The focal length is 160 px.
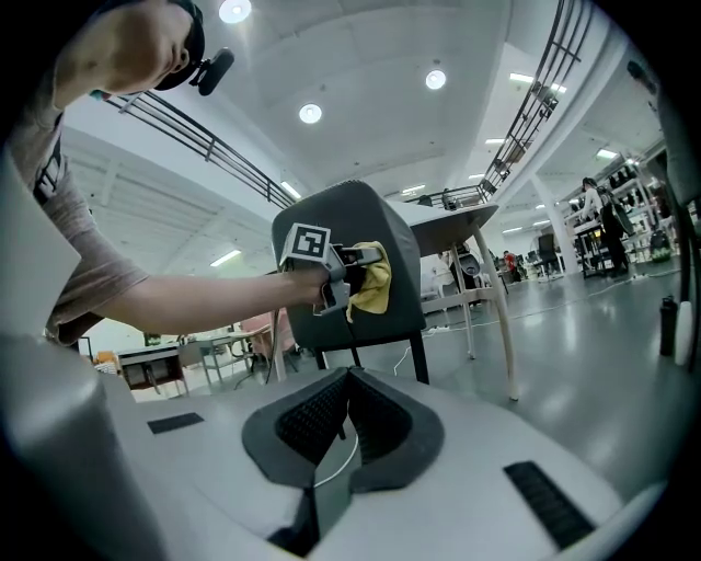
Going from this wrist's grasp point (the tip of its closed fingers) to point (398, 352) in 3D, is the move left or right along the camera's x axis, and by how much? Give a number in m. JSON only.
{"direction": "right", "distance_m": 0.465}

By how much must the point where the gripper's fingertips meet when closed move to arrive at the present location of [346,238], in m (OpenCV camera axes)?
(-0.003, -0.168, 0.293)

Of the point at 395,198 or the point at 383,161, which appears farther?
the point at 395,198

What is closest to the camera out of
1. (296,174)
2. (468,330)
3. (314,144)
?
(468,330)

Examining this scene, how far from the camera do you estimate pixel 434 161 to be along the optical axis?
6073mm

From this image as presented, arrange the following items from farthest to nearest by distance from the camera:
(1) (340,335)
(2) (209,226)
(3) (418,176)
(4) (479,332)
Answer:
(3) (418,176)
(2) (209,226)
(4) (479,332)
(1) (340,335)

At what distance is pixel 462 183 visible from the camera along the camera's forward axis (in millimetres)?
7069

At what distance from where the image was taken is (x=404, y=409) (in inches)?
3.23

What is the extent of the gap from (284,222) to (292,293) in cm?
26.1

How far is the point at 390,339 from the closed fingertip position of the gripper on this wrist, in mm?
391

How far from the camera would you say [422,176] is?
7.123 m

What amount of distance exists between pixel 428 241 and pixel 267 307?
0.741 meters

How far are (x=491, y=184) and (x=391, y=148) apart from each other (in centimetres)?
395.3

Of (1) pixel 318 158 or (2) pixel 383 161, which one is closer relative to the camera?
(1) pixel 318 158

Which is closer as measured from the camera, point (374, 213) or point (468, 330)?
point (374, 213)

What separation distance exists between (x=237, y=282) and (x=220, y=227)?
12.532ft

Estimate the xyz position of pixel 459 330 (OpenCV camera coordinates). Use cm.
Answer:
(120.5, 50.5, 160.9)

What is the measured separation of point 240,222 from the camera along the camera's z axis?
297.6 centimetres

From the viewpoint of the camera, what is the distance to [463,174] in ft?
21.128

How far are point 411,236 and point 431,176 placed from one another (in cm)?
946.6

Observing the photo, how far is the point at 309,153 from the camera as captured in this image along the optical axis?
15.422ft

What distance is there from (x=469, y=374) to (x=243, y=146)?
17.388 feet

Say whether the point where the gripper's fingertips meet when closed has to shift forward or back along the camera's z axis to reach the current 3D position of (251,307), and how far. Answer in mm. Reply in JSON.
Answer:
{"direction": "forward", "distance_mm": 145}

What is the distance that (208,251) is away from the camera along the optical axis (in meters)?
3.488

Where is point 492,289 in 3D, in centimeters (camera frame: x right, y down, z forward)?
(57.8, 2.1, 55.5)

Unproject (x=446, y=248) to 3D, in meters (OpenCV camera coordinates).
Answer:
(0.582, -0.222, 0.913)

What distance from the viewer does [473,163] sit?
18.303ft
